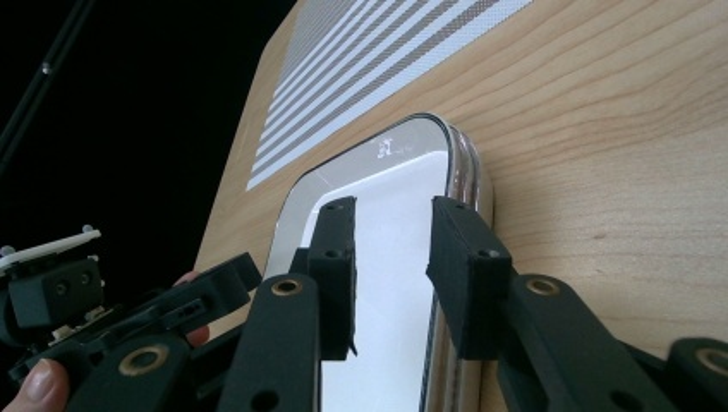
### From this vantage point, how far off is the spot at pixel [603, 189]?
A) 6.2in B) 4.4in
B

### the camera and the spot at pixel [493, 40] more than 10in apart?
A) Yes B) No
B

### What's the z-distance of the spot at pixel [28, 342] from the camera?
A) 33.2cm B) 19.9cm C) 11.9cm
B

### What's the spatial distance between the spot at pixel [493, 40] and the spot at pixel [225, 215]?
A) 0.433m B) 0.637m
A

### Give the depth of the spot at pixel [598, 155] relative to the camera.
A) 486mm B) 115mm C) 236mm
B

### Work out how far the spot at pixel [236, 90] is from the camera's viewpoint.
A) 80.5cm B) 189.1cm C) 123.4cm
C

